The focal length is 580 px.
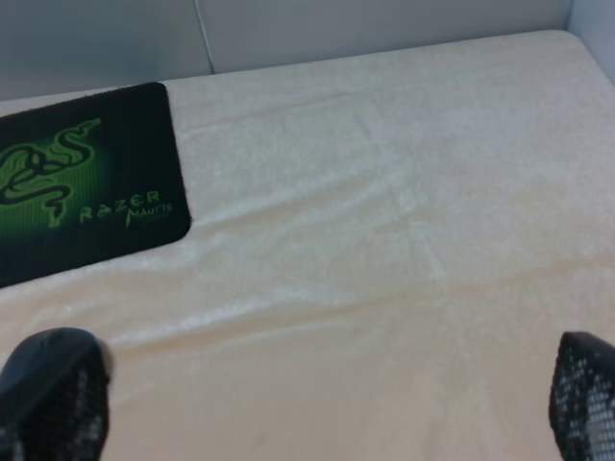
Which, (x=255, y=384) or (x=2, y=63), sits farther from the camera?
(x=2, y=63)

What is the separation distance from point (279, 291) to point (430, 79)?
30.7cm

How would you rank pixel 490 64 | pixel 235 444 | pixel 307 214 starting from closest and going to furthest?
1. pixel 235 444
2. pixel 307 214
3. pixel 490 64

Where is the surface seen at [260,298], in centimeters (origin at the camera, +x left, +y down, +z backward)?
(3.7, 5.1, -45.2)

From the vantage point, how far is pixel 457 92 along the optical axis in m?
0.601

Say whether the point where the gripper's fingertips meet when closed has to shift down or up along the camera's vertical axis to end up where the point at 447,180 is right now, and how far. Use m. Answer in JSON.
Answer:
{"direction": "up", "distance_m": 0.076}

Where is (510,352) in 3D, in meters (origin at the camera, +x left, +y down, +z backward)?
(-0.137, 0.082, -0.400)

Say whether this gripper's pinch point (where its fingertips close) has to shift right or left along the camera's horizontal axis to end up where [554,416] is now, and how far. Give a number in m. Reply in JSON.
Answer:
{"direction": "right", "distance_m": 0.048}

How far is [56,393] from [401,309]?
344 mm

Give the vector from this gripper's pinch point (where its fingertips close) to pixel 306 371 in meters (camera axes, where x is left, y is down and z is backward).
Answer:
(0.005, 0.067, -0.286)

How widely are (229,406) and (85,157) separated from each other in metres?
0.317

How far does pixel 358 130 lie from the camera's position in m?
0.576

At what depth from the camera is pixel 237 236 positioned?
1.627ft

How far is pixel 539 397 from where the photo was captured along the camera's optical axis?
1.240ft

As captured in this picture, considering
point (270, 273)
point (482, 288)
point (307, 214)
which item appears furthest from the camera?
point (307, 214)

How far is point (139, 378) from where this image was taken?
1.364 ft

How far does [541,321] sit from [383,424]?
0.135 m

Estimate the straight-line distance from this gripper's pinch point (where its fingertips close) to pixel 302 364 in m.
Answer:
0.297

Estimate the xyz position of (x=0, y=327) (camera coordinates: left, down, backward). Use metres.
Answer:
(0.239, 0.074, -0.458)

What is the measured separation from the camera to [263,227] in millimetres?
501

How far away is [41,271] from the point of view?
490 mm

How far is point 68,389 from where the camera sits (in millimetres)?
114

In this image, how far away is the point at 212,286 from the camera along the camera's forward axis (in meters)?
0.463

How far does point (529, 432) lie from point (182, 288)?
0.269 meters

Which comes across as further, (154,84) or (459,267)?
(154,84)

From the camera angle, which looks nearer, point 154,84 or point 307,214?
point 307,214

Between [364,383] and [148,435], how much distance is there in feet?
0.481
